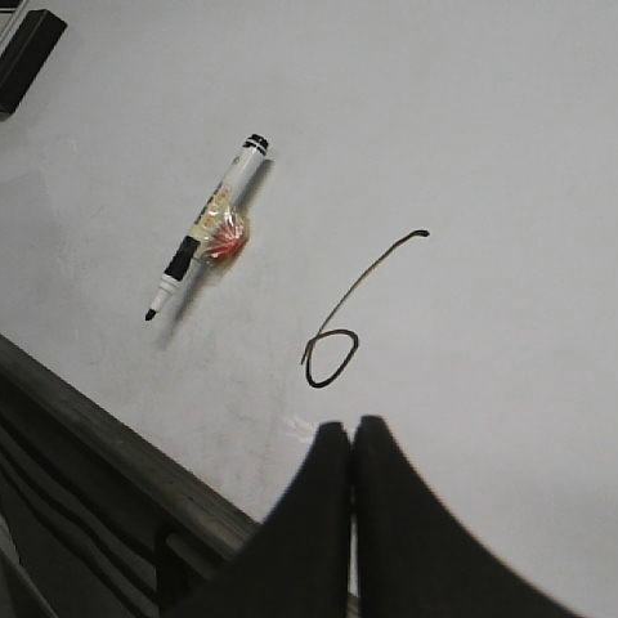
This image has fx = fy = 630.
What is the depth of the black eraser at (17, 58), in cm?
75.6
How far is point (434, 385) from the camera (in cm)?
29.3
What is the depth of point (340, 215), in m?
0.372
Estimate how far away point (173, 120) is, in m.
0.521
